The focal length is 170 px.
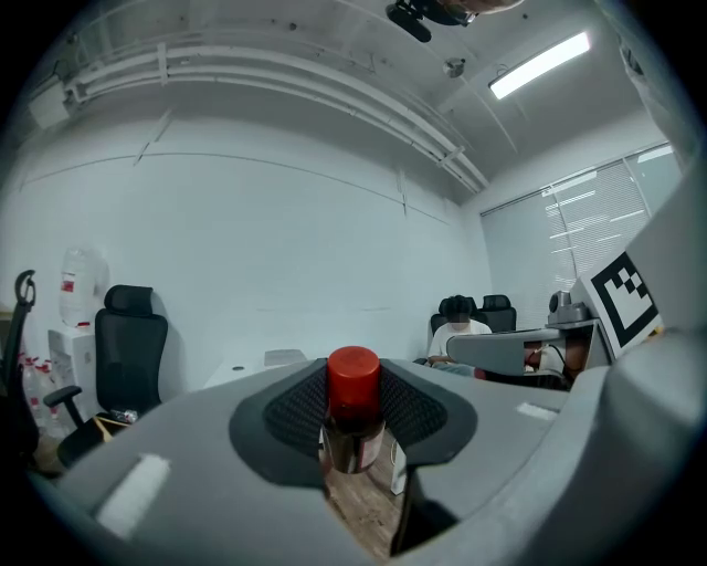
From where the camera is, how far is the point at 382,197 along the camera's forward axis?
153.2cm

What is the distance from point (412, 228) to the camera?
1668 mm

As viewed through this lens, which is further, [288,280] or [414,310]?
[414,310]

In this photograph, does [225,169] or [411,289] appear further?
[411,289]

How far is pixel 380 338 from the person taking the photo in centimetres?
127.5

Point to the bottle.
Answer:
[354, 410]

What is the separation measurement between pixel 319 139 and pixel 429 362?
7.359ft

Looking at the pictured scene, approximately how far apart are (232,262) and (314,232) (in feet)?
1.88

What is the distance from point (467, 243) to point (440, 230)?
76.3 cm

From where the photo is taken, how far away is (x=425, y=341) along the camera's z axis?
4.995ft

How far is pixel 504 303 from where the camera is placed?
150.8 centimetres

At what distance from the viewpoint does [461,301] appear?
3.727 feet

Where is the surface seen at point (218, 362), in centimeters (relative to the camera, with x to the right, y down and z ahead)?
(-77.3, 46.9, 74.6)

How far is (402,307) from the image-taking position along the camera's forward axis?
1430mm

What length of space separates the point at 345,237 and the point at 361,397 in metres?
1.25

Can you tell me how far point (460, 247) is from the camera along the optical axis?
2151 mm

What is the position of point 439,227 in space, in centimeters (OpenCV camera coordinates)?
(110.2, -68.4, 194.7)

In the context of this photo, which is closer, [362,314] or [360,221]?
[362,314]
